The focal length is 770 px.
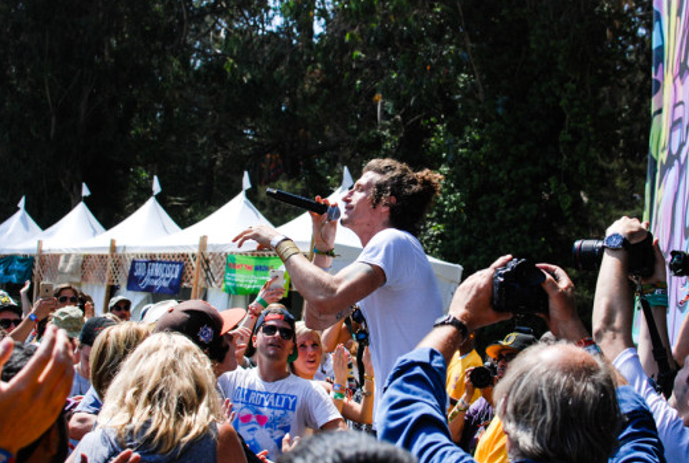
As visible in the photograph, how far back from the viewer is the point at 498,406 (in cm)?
179

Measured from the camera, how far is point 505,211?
48.6 ft

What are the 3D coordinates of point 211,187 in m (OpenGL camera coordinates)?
(-4.37, 1.44, -25.39)

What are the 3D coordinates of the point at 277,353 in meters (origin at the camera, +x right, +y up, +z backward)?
(-0.36, -0.65, -4.10)

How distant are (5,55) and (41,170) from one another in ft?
12.3

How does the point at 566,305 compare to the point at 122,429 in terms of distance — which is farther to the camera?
the point at 122,429

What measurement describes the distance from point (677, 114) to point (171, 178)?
72.2 ft

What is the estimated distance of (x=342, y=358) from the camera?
4.68m

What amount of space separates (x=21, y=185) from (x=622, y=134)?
60.3 feet

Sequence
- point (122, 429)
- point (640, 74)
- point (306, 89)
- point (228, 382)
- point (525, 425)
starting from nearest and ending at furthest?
point (525, 425) → point (122, 429) → point (228, 382) → point (640, 74) → point (306, 89)

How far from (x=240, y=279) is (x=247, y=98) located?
509 inches

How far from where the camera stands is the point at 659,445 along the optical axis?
1.74 metres

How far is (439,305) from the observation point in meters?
2.91

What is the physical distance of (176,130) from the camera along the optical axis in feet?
81.2

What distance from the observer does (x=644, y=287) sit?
8.09 feet

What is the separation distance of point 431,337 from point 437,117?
49.4 feet

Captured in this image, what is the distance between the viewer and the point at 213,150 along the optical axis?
2486 cm

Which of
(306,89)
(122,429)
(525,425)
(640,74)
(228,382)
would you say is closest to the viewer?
(525,425)

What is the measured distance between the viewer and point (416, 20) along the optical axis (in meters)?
15.4

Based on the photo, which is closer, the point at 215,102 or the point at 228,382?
the point at 228,382

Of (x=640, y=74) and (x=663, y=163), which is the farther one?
(x=640, y=74)

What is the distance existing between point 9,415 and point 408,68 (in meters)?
14.6

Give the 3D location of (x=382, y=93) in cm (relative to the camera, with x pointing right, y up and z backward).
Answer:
(79, 289, -1611)
